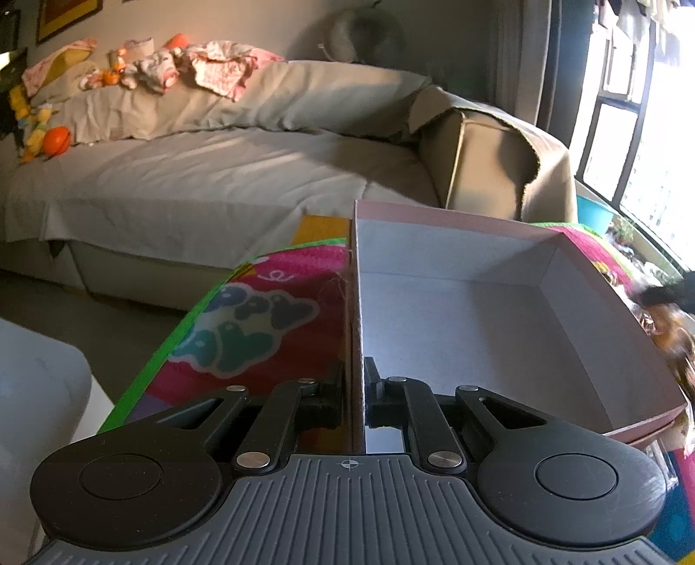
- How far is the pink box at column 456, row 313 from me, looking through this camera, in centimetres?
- Around 24cm.
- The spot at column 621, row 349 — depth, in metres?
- Around 0.16m.
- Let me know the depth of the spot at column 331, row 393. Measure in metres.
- Around 0.10m.
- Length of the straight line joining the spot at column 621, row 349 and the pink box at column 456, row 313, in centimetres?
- Around 13cm.
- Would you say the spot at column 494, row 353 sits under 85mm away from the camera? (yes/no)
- No.
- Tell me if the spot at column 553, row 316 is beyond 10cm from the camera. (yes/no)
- Yes.
